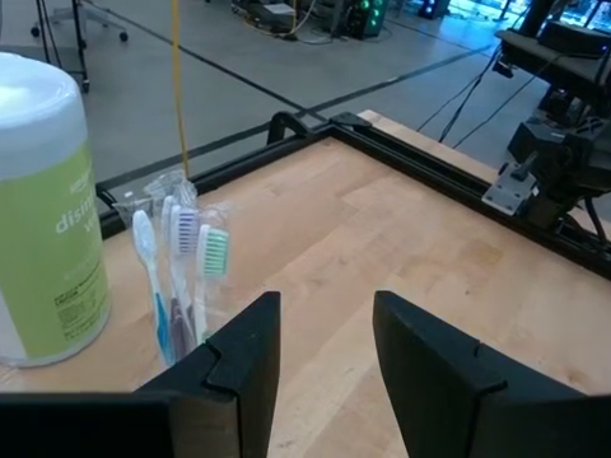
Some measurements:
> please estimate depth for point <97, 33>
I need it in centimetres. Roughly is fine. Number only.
337
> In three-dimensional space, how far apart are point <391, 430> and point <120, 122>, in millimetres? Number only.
2461
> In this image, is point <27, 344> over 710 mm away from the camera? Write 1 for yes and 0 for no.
0
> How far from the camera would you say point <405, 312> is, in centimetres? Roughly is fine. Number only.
9
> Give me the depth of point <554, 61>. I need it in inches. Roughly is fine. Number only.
39
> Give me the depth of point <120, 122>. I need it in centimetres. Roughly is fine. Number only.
237
